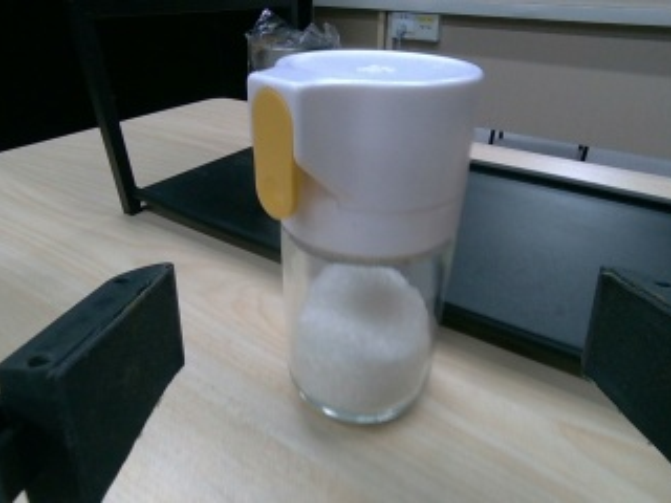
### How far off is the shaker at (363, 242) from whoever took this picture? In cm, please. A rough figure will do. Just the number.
13

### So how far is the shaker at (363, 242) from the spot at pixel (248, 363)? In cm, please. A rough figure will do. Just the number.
11

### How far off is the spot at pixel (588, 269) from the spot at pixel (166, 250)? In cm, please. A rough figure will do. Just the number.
25

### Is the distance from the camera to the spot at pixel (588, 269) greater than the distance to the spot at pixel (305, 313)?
yes

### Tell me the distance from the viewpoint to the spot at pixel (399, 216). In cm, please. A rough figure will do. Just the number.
13

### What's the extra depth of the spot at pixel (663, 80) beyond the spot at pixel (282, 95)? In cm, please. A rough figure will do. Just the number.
118

